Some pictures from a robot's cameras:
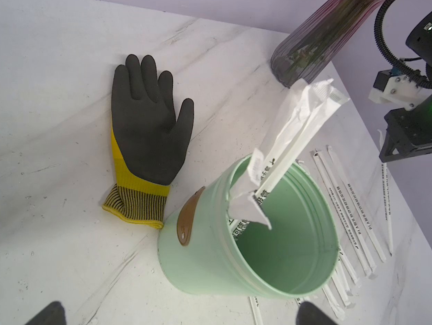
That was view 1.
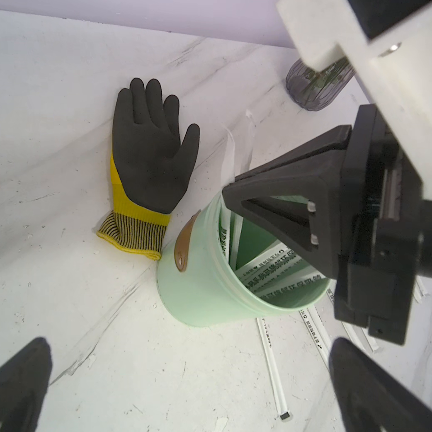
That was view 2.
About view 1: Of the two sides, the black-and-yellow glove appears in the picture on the left.
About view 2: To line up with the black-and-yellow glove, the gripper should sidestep left.
